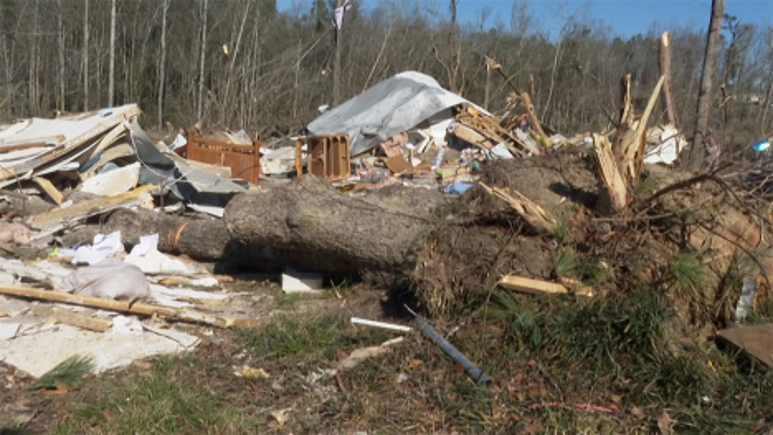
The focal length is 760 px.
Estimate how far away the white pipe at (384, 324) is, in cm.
491.0
